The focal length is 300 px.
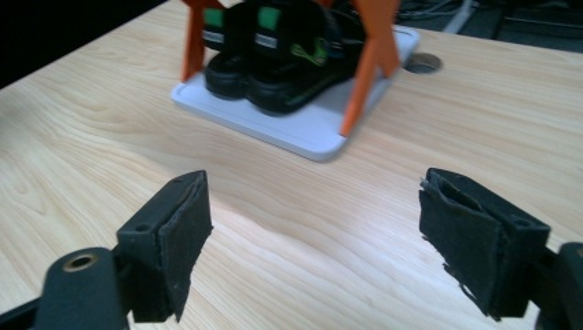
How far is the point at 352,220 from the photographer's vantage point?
0.810 ft

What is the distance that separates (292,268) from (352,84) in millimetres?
222

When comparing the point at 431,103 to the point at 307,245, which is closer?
the point at 307,245

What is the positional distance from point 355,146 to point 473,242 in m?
0.229

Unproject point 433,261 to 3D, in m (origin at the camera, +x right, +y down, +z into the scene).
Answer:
(0.104, 0.071, 0.217)

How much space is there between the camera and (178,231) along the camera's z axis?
2.86 inches

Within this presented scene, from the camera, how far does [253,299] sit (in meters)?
0.216

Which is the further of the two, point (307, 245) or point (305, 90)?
point (305, 90)

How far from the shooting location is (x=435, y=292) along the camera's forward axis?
20.4cm

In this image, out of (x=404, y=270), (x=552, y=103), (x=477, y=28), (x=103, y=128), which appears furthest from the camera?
(x=477, y=28)

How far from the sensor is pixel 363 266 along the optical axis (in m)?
0.221

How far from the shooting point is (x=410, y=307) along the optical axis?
20.0cm

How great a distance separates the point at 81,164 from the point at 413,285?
0.355 metres

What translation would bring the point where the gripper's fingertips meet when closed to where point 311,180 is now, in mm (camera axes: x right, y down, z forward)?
(10, 8, 166)

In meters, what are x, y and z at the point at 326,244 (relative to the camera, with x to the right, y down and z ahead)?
(0.028, 0.063, 0.237)

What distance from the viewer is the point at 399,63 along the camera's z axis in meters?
0.363

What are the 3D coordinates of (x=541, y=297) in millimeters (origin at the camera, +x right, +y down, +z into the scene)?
(53, 28, 63)

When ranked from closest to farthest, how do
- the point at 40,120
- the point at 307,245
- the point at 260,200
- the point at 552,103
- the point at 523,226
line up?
1. the point at 523,226
2. the point at 307,245
3. the point at 260,200
4. the point at 552,103
5. the point at 40,120

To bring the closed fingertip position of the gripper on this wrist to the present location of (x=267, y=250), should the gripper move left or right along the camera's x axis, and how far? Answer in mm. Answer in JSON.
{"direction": "left", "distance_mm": 28}

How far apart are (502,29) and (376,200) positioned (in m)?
1.773

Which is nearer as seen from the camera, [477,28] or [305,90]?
[305,90]

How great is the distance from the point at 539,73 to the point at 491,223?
1.227ft

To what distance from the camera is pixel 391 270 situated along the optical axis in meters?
0.217

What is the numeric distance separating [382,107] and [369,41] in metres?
0.087

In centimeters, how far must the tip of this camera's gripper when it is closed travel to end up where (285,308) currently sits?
13.6

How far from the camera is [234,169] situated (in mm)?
300

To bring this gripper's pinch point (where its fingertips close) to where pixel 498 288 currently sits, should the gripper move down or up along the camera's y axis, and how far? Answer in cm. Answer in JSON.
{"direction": "down", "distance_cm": 2.2}
